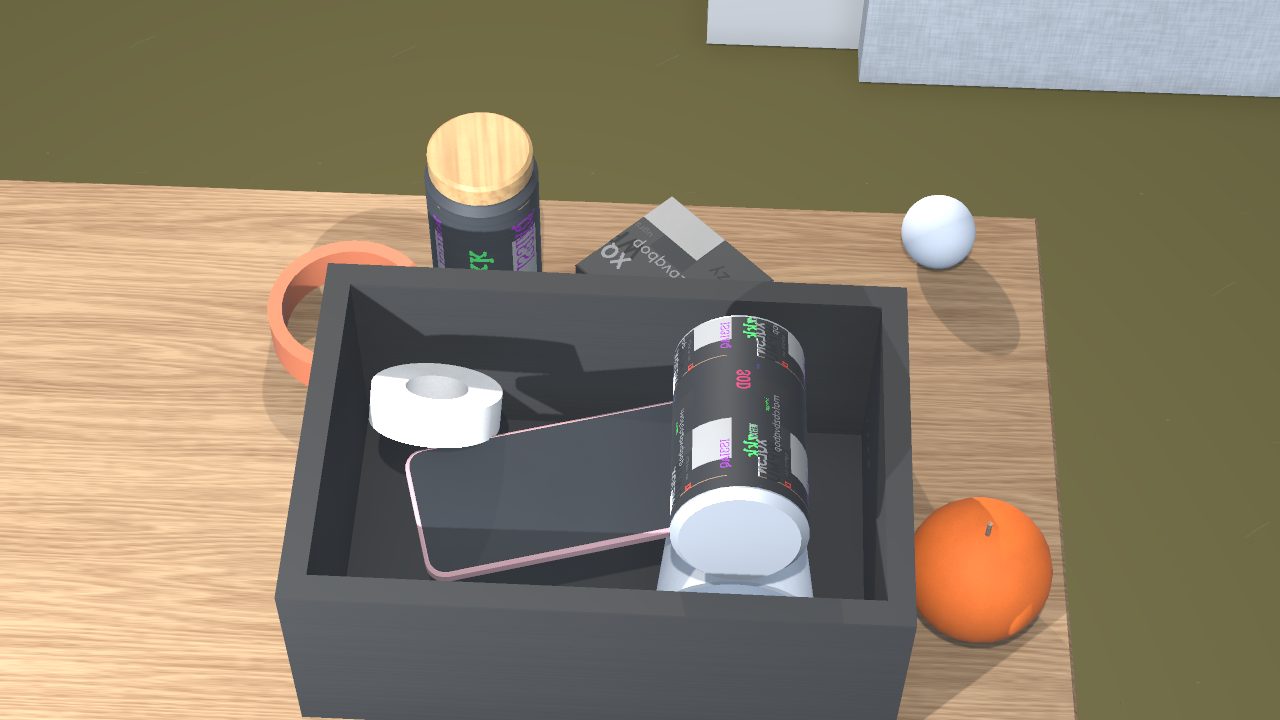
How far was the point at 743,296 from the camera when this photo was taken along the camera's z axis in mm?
1185

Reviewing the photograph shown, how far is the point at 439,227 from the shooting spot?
1.245 metres

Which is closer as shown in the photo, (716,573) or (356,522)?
(716,573)

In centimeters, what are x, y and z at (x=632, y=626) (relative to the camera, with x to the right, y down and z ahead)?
(-0.4, 12.5, 108.4)

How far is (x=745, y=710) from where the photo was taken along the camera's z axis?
1147mm

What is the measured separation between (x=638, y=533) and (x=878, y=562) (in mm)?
119

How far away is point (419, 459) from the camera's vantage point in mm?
1156

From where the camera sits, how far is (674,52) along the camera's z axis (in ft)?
8.955

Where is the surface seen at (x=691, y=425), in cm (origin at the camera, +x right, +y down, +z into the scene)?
(2.5, 3.1, 110.3)

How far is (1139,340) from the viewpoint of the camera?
248.7 cm

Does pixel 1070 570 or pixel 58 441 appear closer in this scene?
pixel 58 441

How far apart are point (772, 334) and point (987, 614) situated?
0.179m

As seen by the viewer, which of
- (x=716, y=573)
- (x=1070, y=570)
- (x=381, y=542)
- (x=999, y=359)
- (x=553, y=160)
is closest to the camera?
(x=716, y=573)

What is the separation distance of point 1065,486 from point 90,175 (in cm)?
113.7

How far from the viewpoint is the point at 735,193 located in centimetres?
260.2

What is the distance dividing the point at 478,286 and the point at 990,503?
0.936 ft

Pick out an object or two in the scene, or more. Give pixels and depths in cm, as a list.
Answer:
- phone (544, 493): 114.8 cm
- can (739, 449): 107.9 cm

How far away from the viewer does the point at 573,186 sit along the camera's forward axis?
8.548 ft
